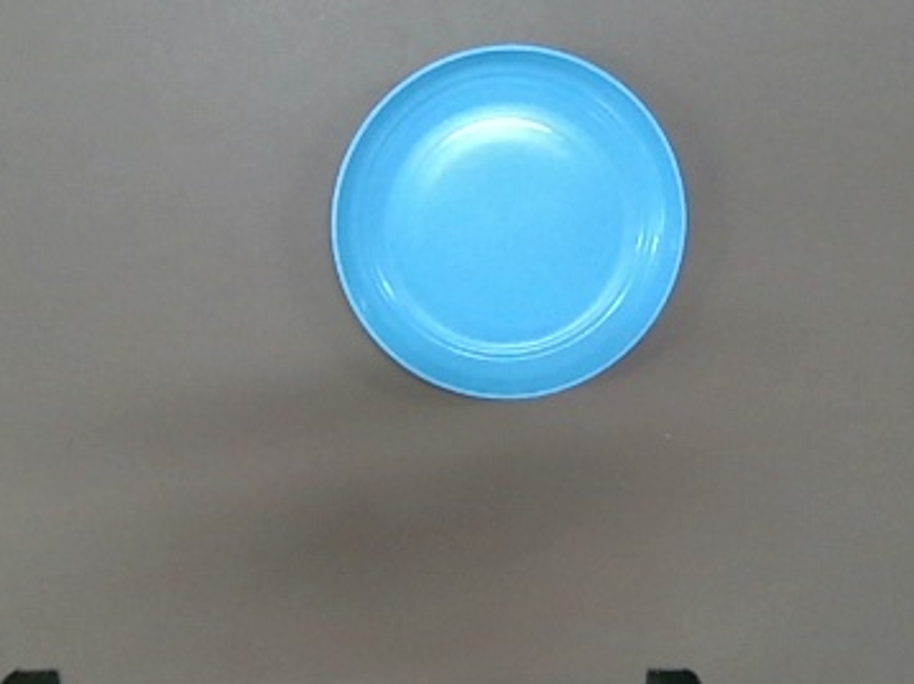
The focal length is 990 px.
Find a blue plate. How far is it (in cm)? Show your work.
Pixel: (509, 215)
Endpoints: (333, 222), (685, 222)
Span in the image = 685 − 333 = 352 px
Real span ≈ 19.7 cm
Depth = focal length × real span ÷ span in the image = 990 × 19.7 ÷ 352 = 55.4 cm
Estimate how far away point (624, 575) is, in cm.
61.5
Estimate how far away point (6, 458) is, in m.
0.596
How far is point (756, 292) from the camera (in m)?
0.585
